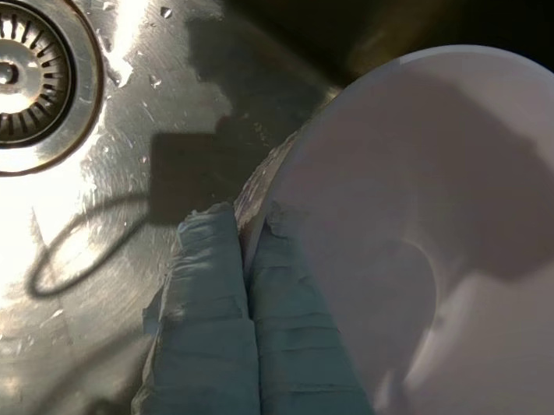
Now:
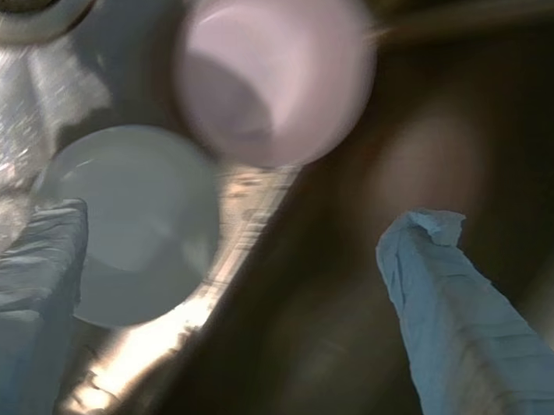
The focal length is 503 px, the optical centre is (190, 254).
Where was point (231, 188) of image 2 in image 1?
hidden
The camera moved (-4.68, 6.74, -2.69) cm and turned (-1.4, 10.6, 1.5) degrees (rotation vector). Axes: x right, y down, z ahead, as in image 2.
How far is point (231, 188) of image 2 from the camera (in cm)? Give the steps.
In image 1: hidden, so can't triangulate
Depth by eye ≈ 38.0 cm
